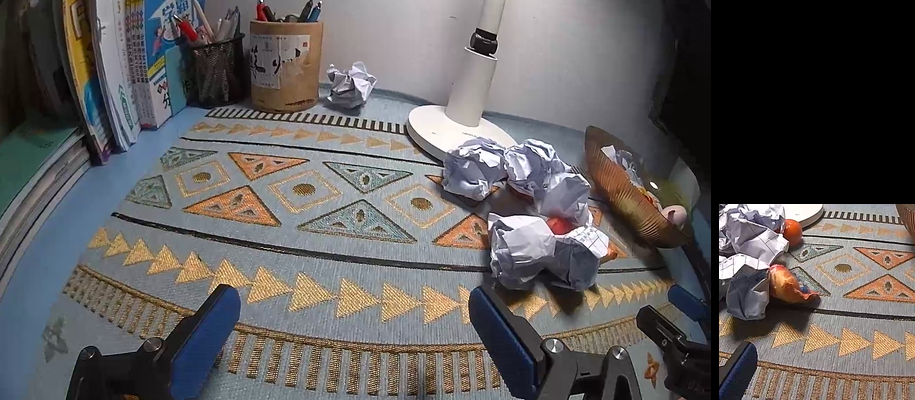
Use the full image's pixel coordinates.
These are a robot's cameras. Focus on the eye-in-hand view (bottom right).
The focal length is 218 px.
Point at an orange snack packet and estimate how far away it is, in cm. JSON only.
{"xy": [788, 285], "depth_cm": 16.1}
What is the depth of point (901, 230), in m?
0.313
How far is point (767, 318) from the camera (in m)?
0.188
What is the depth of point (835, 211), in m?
0.355
